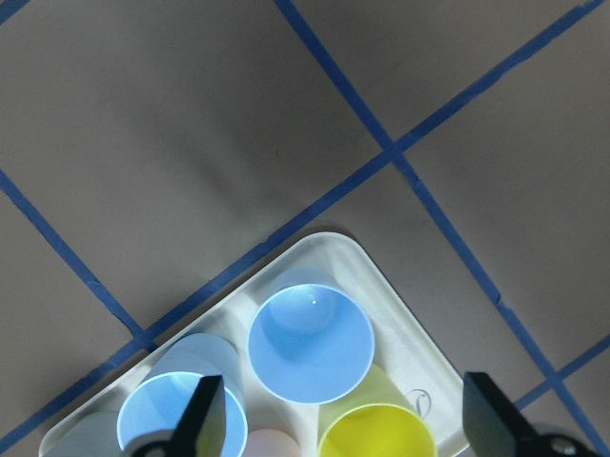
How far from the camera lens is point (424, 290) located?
352 mm

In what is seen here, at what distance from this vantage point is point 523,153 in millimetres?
340

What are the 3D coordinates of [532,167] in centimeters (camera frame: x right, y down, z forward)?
(17.4, -4.9, 34.2)

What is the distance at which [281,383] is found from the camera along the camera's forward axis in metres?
0.275

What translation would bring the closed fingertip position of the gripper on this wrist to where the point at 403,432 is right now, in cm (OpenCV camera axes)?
(5.2, 8.0, 13.8)

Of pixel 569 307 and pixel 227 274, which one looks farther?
pixel 569 307

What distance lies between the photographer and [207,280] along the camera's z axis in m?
0.338

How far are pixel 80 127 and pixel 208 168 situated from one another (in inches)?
3.68

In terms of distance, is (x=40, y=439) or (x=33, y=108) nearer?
(x=33, y=108)

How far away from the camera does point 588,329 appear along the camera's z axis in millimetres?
368

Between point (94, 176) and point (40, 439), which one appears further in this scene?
point (40, 439)

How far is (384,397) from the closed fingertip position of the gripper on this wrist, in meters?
0.138

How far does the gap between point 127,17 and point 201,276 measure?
0.625ft

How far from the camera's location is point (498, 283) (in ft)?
1.167

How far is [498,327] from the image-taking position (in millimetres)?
362

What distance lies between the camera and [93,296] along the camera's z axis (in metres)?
0.334

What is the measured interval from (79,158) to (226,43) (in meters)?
0.134

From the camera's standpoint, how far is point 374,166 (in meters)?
0.333

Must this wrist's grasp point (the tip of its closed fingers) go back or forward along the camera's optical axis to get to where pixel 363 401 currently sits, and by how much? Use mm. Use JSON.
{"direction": "forward", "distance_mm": 120}

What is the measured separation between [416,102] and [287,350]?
20.6 cm

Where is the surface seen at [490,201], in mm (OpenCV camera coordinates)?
(142, -23, 344)

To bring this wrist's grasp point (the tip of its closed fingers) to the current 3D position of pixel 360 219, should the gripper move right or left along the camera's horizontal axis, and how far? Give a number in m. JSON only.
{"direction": "right", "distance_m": 0.028}

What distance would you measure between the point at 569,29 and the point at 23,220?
0.427 m

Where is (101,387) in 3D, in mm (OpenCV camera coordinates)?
(-161, 123, 344)

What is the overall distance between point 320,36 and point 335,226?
138 mm
